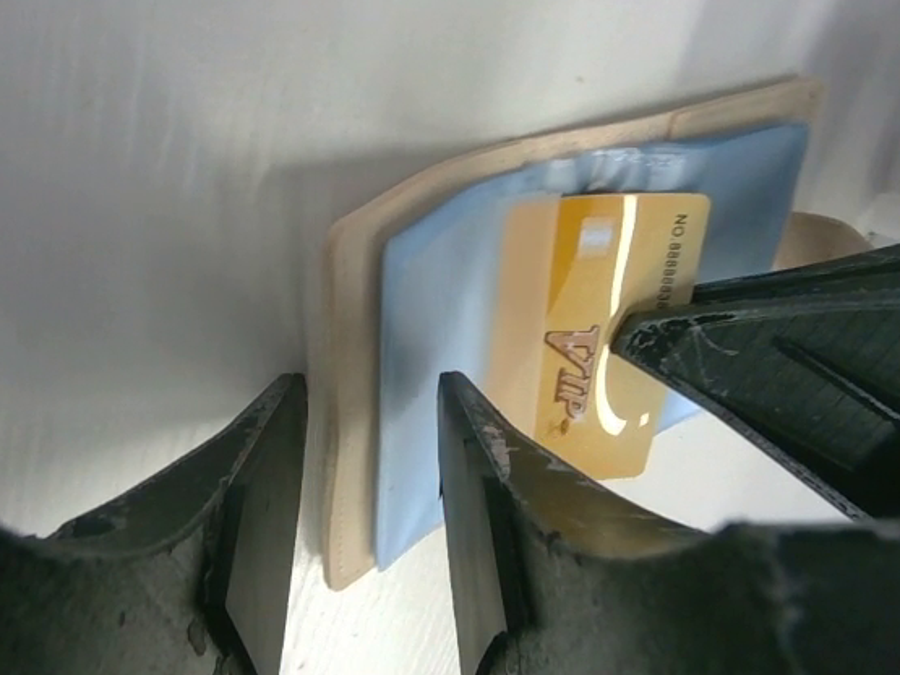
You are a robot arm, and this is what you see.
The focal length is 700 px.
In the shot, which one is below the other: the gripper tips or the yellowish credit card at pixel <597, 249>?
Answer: In the shot, the gripper tips are below the yellowish credit card at pixel <597, 249>.
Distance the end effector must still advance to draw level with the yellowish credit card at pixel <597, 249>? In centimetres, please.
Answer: Estimated 3.3 cm.
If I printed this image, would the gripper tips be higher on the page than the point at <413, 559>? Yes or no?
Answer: Yes.
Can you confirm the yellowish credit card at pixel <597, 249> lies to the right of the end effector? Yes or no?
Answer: yes
